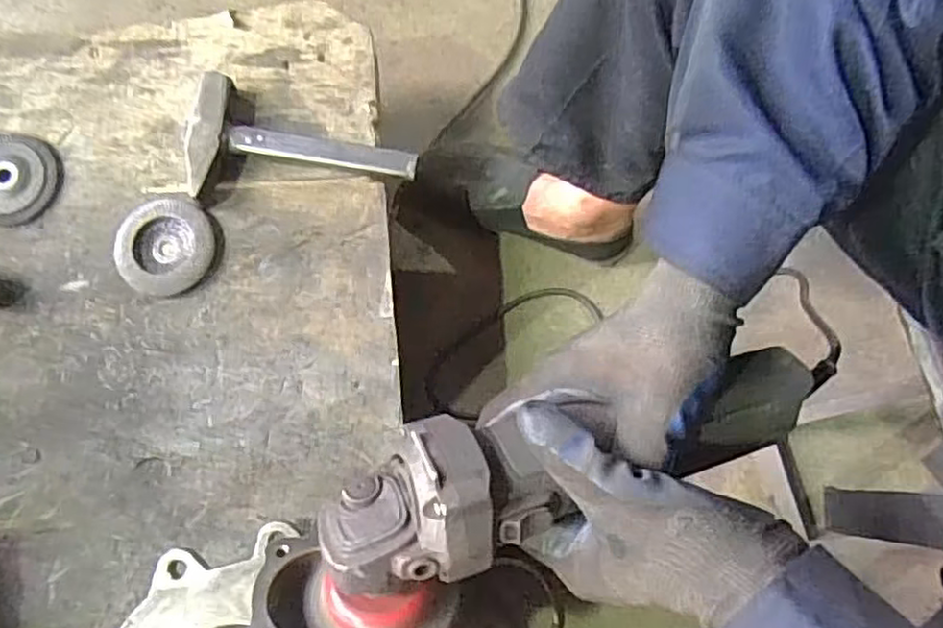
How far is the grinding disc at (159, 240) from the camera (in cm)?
66.8
